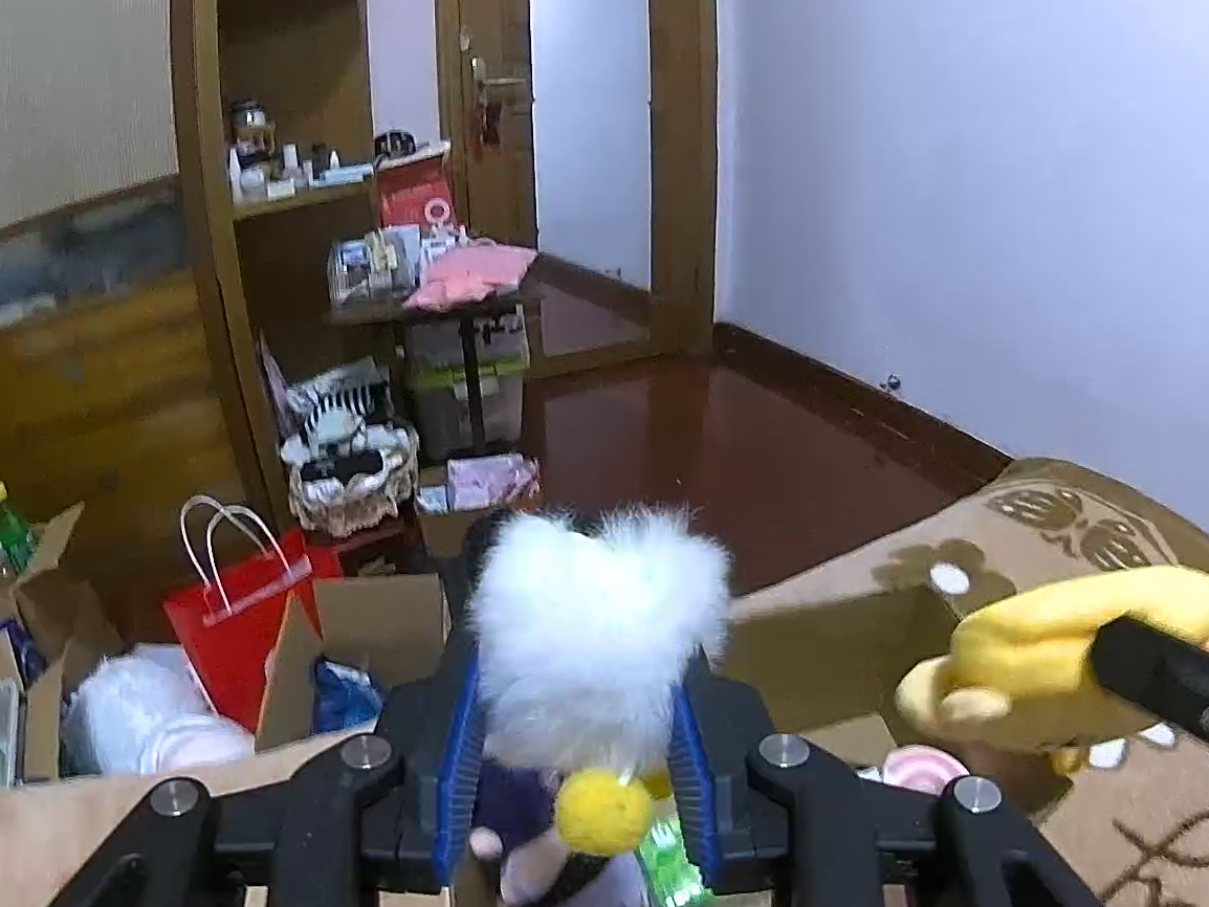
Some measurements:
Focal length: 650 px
[request] 0.83 inches of clearance, enough for the white-haired plush seen at (591, 627)? (Y/N)
[reply] N
[request] Tell which is farther away: the cardboard box seen at (387, 627) or the white-haired plush seen at (591, 627). Answer in a sentence.
[reply] The farther one is the cardboard box.
[request] Report the point-to-point distance between the cardboard box seen at (387, 627) and the white-haired plush seen at (591, 627). Answer in a sentence.
[reply] I'd say 28.6 inches.
